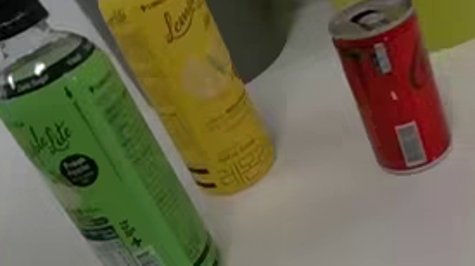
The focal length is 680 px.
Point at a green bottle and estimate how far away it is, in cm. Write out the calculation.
Position in the image: (68, 109)
Endpoints: (46, 176), (139, 113)
Apparent size = √((139 − 46)² + (176 − 113)²) = 112 px
Real size ≈ 5.7 cm
Depth = focal length × real size ÷ apparent size = 680 × 5.7 ÷ 112 = 34.6 cm
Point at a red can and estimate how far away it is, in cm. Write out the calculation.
Position in the image: (386, 59)
Endpoints: (365, 1), (421, 168)
Apparent size = √((421 − 365)² + (168 − 1)²) = 176 px
Real size ≈ 11.1 cm
Depth = focal length × real size ÷ apparent size = 680 × 11.1 ÷ 176 = 42.9 cm
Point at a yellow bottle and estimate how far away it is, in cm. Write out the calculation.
Position in the image: (158, 16)
Endpoints: (132, 68), (215, 26)
Apparent size = √((215 − 132)² + (68 − 26)²) = 93 px
Real size ≈ 6.1 cm
Depth = focal length × real size ÷ apparent size = 680 × 6.1 ÷ 93 = 44.6 cm
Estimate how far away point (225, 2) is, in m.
0.592
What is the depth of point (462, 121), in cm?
46.8
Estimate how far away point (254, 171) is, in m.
0.490
